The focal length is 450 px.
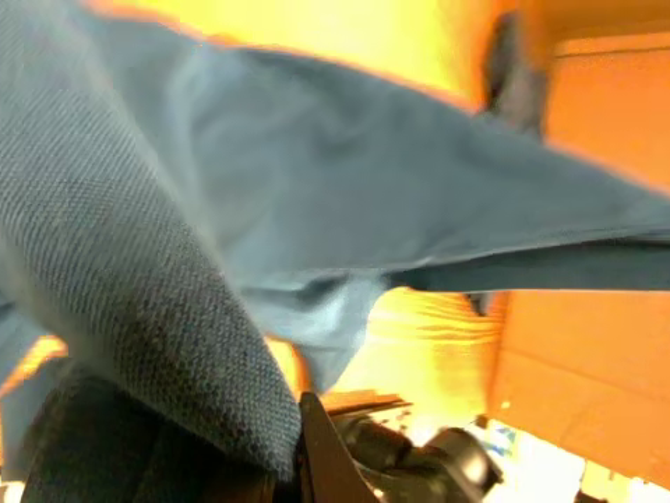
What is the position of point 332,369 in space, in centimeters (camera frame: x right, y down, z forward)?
(-0.3, 12.7, 49.0)

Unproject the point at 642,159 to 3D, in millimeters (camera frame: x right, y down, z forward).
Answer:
(547, -163, 857)

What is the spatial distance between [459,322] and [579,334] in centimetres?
28.1

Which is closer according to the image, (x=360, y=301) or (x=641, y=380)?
(x=360, y=301)

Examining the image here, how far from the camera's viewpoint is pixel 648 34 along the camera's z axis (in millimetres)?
867

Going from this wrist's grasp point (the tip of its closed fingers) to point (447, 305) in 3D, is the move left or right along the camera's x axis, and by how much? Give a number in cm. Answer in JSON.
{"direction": "right", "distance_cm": 17.8}

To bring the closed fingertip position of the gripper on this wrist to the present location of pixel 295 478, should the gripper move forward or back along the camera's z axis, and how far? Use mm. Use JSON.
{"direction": "back", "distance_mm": 26}

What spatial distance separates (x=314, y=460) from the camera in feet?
0.21

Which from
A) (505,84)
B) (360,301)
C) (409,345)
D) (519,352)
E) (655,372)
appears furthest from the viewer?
(519,352)

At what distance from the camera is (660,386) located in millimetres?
803

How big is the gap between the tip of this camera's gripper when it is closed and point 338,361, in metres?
0.41

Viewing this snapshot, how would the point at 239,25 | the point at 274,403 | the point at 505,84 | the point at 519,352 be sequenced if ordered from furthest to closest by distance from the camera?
the point at 519,352 > the point at 505,84 > the point at 239,25 > the point at 274,403

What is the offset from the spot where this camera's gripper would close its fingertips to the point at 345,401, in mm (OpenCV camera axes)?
(21, 140, 433)

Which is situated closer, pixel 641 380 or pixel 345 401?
pixel 345 401

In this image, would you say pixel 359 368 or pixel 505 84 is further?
pixel 505 84

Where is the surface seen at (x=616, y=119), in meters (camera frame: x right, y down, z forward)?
(0.520, -0.245, 0.887)

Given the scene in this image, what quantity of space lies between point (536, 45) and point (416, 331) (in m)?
0.58

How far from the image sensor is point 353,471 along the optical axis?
63mm

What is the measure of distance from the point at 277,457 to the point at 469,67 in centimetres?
68.6

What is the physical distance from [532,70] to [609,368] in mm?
543

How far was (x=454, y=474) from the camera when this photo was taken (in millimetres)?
409

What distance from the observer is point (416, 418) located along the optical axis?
0.68 m

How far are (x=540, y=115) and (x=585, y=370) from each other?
0.48 m

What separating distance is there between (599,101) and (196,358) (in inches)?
40.31

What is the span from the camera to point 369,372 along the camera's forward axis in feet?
1.83

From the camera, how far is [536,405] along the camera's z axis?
0.90m

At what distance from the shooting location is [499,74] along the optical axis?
0.72m
